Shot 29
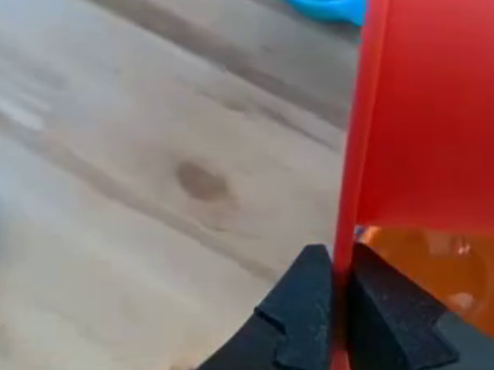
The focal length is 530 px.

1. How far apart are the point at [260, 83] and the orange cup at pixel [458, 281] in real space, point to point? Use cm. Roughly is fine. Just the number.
15
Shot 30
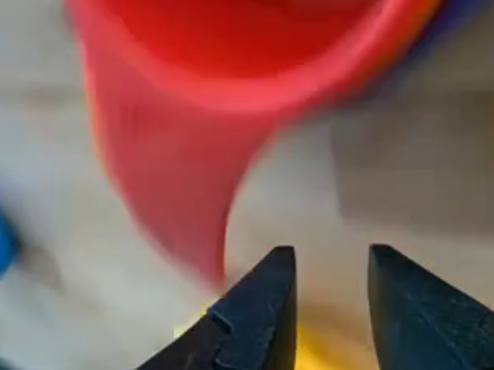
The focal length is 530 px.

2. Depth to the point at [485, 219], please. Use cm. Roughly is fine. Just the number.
14
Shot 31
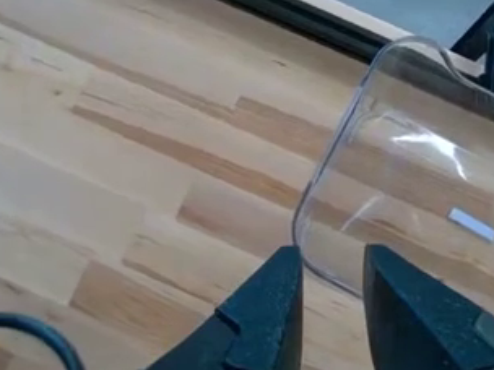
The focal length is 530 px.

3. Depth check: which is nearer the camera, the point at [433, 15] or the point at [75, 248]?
point at [75, 248]
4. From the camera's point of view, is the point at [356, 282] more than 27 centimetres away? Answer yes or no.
Yes
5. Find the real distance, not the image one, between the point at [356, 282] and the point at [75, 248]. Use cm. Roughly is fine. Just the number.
22
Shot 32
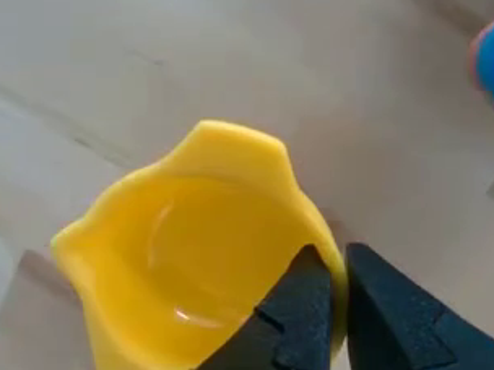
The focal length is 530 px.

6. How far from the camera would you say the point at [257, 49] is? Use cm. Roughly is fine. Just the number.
16
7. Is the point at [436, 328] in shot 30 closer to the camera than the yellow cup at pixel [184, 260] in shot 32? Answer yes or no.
Yes
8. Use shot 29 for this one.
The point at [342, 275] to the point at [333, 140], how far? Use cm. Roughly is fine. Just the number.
21
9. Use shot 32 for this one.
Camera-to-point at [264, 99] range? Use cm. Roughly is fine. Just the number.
16
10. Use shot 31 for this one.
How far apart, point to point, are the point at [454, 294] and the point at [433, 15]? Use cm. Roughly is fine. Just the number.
146
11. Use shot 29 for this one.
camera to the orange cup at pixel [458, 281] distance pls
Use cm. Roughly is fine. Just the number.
24
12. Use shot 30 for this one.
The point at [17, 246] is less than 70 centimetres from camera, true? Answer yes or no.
Yes
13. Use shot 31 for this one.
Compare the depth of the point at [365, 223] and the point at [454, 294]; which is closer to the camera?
point at [454, 294]
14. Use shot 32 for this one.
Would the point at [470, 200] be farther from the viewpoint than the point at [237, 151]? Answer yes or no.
Yes
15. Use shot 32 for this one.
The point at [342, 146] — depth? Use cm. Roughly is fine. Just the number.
16
